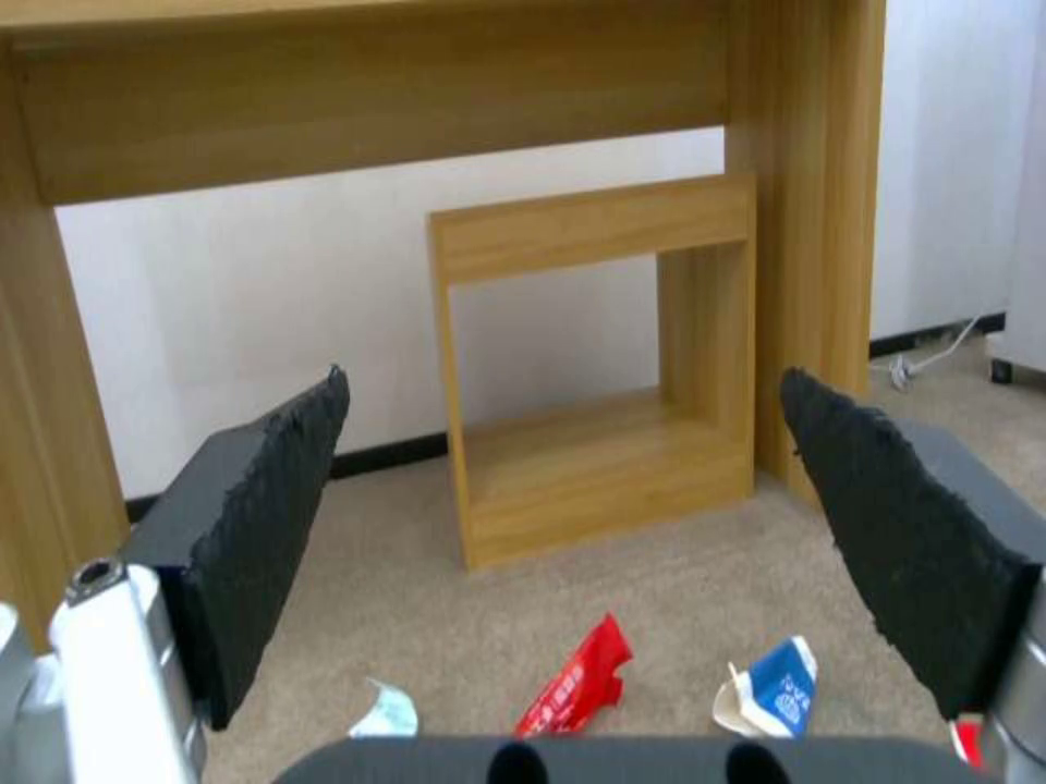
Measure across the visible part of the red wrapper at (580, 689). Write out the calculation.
Actual span ≈ 6.5 cm
Edges: (560, 672), (601, 706)
Apparent span = √((601 − 560)² + (706 − 672)²) = 53 px
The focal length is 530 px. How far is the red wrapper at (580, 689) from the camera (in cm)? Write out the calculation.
Depth = focal length × actual span / apparent span = 530 × 6.5 / 53 = 65.0 cm
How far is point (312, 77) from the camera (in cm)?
95.9
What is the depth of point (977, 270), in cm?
171.1
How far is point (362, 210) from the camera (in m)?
1.290
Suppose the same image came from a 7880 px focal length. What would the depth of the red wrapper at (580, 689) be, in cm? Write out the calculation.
Depth = focal length × actual span / apparent span = 7880 × 6.5 / 53 = 966.4 cm
